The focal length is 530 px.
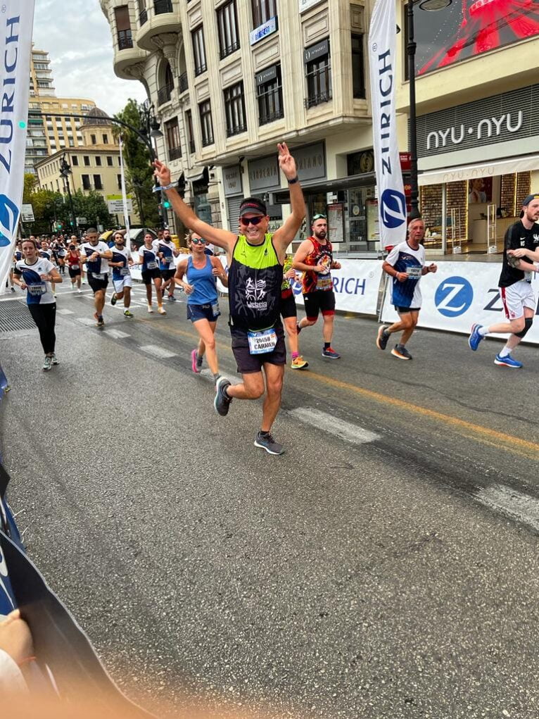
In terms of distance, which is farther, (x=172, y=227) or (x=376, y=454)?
(x=172, y=227)

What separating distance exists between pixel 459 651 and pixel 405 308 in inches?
216

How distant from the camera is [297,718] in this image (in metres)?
2.03

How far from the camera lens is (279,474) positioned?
13.8 ft

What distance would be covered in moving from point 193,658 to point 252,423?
10.2 feet

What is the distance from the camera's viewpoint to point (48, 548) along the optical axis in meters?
3.30

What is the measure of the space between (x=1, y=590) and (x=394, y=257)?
6649mm

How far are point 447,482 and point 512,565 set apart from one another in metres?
1.00

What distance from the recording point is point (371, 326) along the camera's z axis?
1009 centimetres

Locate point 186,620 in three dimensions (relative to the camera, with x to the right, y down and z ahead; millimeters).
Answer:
(-405, 1279, 2613)

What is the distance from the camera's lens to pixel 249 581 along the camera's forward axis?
289cm

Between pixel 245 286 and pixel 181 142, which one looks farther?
pixel 181 142

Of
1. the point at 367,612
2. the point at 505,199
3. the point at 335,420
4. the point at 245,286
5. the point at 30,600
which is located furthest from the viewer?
the point at 505,199

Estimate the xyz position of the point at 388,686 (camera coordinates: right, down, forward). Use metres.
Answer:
(0.48, 1.32, 2.16)

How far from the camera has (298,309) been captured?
488 inches

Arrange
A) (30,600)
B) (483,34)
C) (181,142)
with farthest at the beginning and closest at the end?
(181,142) > (483,34) > (30,600)

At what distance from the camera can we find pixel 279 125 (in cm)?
2528

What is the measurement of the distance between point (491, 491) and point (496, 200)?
20302mm

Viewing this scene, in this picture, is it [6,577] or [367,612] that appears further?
[367,612]

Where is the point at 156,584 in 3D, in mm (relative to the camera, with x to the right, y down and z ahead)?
(-612, 1221, 2893)

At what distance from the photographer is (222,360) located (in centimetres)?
814

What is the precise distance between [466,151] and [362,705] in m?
19.7

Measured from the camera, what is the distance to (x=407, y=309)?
24.1 ft
